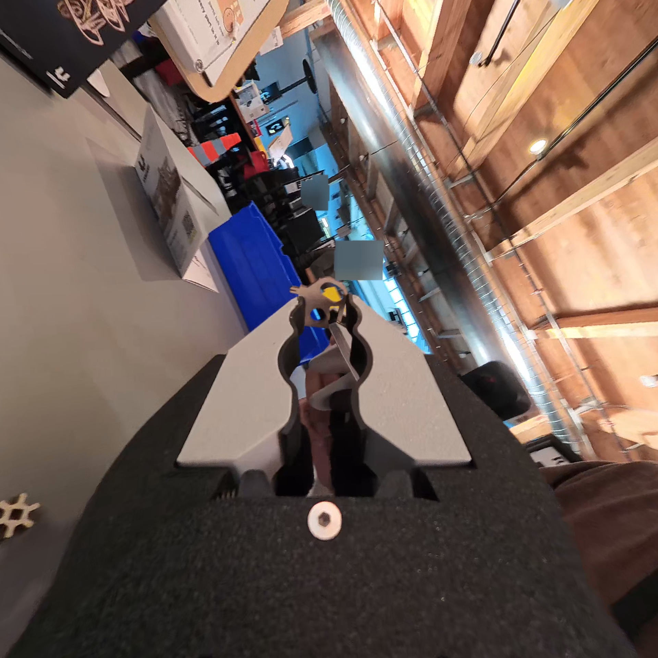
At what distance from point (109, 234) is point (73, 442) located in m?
0.187

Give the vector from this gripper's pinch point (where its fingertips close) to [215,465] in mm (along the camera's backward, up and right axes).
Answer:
(90, -45, -26)

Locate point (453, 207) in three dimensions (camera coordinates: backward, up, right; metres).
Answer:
(-3.734, 1.643, 1.685)

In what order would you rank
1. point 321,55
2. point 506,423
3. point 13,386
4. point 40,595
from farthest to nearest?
point 321,55
point 506,423
point 13,386
point 40,595

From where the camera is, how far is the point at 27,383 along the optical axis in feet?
0.449

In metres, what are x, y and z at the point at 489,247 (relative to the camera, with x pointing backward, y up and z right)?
(-4.103, 1.210, 2.386)

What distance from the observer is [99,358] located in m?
0.181

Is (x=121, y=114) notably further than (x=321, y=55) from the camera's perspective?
No

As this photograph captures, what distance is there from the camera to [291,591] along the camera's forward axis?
4.2 centimetres

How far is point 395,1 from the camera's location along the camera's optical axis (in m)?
3.833

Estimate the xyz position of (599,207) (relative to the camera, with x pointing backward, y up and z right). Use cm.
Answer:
(-261.2, 115.3, 256.0)

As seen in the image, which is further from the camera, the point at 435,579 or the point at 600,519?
the point at 600,519

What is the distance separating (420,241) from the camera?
175.75 inches

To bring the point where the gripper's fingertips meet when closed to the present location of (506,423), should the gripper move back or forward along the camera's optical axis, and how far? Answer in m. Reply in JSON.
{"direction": "forward", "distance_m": 4.140}

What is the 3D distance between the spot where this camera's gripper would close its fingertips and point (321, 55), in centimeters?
646.5

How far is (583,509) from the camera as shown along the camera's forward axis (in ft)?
0.998

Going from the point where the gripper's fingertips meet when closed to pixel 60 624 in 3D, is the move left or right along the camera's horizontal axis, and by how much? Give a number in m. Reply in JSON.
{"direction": "left", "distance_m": 0.040}

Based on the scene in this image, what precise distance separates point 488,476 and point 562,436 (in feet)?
15.567

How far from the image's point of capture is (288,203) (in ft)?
10.426

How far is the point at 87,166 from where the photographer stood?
262mm

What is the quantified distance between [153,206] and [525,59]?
336.2 cm

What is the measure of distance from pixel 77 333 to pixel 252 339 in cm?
14.9

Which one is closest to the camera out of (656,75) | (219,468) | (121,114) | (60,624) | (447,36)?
(60,624)

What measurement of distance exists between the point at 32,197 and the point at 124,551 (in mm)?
253

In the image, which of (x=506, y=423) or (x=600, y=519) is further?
(x=506, y=423)

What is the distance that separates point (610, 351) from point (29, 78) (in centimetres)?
455.2

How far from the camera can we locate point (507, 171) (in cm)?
341.7
